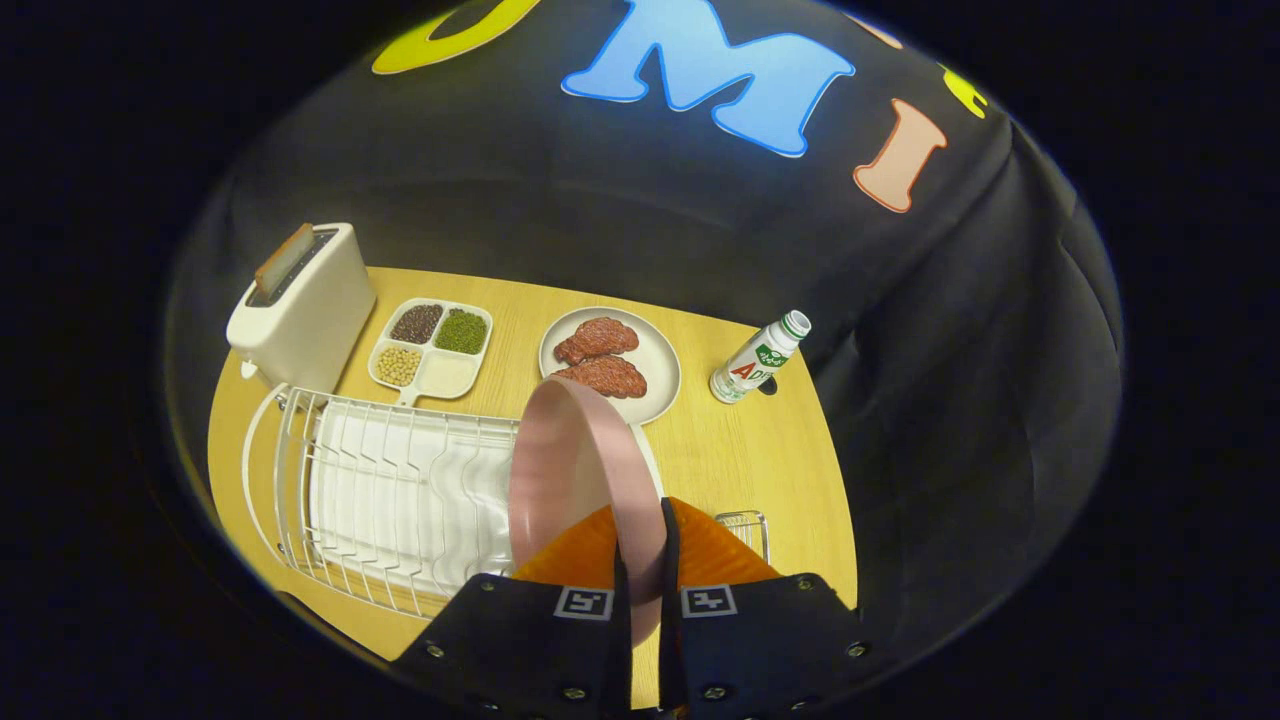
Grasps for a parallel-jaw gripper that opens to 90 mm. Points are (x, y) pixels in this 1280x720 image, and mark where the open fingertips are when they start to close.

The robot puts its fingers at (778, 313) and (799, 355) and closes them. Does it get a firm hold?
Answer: Yes

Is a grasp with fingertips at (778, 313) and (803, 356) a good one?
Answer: Yes

